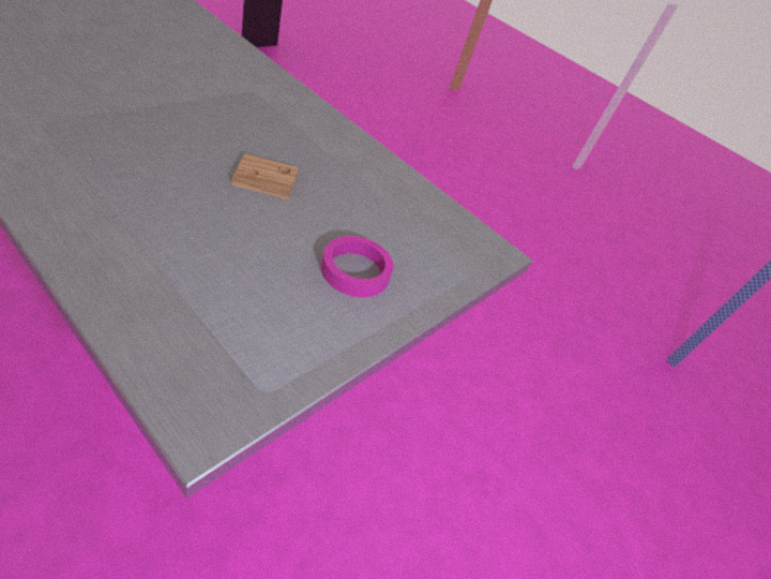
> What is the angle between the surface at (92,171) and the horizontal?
0 deg.
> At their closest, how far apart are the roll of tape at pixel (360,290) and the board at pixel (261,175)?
13 centimeters.
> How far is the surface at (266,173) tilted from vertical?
90 deg.
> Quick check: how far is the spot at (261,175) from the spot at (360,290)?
27 centimeters.
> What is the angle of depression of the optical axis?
43 deg.
